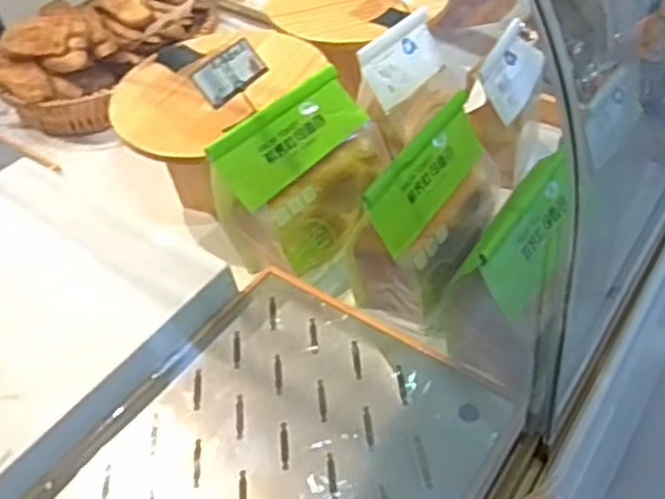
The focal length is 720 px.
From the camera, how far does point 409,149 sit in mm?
776

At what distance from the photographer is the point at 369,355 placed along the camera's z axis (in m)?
0.771

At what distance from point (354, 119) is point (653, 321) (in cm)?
101.2

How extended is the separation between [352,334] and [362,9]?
539mm

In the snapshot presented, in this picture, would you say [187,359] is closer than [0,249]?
Yes

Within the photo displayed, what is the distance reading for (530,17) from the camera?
1155 millimetres

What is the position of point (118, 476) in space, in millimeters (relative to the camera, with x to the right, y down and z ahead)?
(-191, 206, 727)

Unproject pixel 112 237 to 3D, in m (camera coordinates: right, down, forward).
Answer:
(-0.254, -0.018, 0.906)

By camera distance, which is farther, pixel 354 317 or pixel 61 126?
pixel 61 126

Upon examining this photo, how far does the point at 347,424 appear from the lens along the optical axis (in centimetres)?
72.9

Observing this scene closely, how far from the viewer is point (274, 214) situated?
853 mm

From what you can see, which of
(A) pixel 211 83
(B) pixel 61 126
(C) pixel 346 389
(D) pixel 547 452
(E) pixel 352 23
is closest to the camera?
(D) pixel 547 452

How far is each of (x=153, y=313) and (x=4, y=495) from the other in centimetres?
20.2

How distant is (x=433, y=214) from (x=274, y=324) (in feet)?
0.694

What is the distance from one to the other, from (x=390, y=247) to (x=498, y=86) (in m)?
0.256

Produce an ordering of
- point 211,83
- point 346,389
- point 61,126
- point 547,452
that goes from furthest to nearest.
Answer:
point 61,126
point 211,83
point 346,389
point 547,452

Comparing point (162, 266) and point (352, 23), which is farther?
point (352, 23)

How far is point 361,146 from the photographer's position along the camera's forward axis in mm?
913

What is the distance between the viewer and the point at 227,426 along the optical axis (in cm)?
74.2

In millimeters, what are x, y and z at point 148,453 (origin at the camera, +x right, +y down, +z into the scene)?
(-167, 189, 737)

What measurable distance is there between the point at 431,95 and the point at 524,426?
474mm

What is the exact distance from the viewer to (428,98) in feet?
3.157

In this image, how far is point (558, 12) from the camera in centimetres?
120.4
